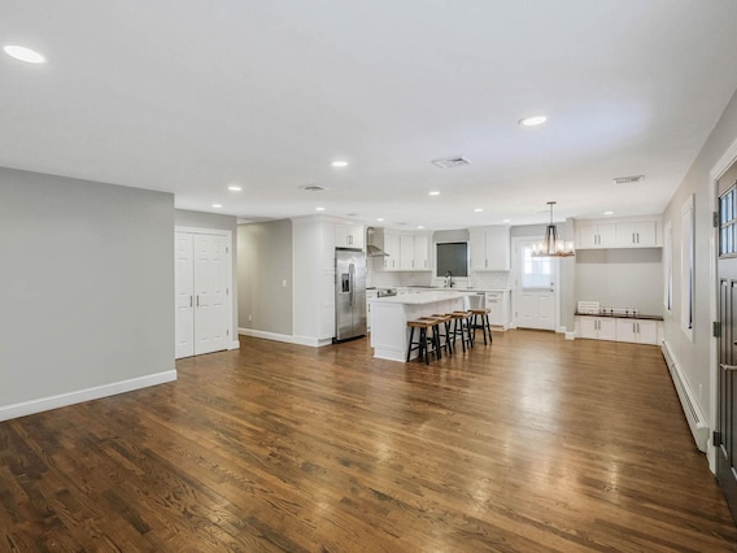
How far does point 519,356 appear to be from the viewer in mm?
6625

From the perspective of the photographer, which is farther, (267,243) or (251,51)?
(267,243)

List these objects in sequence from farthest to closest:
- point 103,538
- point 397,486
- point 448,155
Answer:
point 448,155 → point 397,486 → point 103,538

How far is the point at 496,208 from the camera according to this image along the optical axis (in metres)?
6.76

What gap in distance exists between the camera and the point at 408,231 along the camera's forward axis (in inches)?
435

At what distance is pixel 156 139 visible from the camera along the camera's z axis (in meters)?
3.05

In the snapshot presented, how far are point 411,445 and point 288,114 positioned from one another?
2.72 metres

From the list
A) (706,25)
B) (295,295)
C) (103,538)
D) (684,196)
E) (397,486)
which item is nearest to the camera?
(706,25)

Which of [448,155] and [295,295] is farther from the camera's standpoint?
[295,295]

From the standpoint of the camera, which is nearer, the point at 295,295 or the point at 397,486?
the point at 397,486

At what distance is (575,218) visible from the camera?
8.36 metres

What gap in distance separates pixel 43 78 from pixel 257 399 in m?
3.46

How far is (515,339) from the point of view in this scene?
26.9ft

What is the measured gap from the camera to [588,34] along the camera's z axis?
1.72m

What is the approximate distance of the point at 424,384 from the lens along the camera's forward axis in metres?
5.01

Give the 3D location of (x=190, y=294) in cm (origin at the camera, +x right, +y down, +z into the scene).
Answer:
(-301, 30, 655)

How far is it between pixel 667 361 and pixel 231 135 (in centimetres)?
679

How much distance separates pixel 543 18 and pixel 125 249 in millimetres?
4886

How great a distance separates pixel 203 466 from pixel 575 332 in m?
7.93

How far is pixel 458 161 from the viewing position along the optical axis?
3.72m

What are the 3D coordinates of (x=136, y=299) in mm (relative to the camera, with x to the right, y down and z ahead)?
(-2910, 285, 4861)

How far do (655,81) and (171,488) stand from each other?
384cm

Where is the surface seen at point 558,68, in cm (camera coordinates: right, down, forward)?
(96, -105, 201)
